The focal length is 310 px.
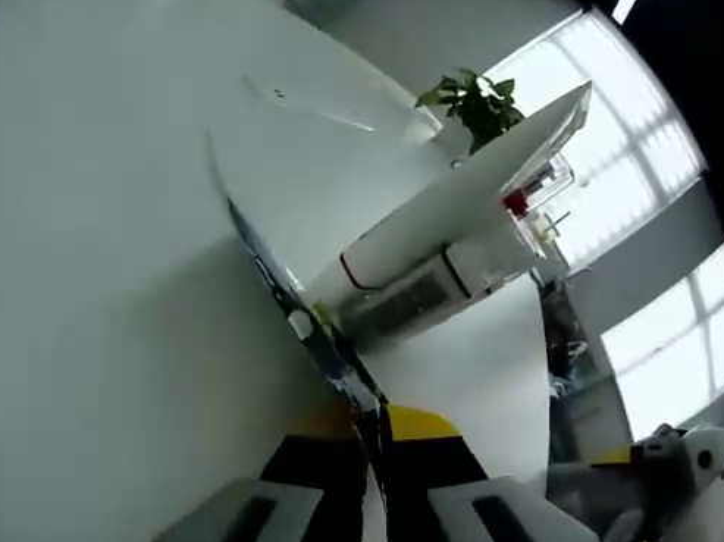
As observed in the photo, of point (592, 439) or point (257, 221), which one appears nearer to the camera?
point (257, 221)

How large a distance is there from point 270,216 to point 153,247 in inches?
3.28

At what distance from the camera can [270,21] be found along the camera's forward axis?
0.46 m

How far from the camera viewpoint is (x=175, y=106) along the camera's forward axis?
0.543 ft

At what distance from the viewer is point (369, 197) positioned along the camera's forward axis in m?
0.31

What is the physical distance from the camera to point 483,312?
390 millimetres

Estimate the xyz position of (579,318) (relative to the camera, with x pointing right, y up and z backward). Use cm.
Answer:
(178.7, -40.3, -208.8)

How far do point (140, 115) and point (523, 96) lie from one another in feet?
8.32

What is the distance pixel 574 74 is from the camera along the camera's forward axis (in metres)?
1.61

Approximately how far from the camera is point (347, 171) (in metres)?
0.31

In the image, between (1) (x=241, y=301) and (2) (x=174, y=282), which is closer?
(2) (x=174, y=282)

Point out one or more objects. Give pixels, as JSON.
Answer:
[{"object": "thin dark strip", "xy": [298, 316]}]

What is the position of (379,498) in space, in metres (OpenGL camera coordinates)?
(0.008, -0.116, -0.128)

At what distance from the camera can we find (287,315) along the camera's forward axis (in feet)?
0.51

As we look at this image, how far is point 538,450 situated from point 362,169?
1.354ft

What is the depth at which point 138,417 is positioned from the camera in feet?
0.26

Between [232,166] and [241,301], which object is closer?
[241,301]
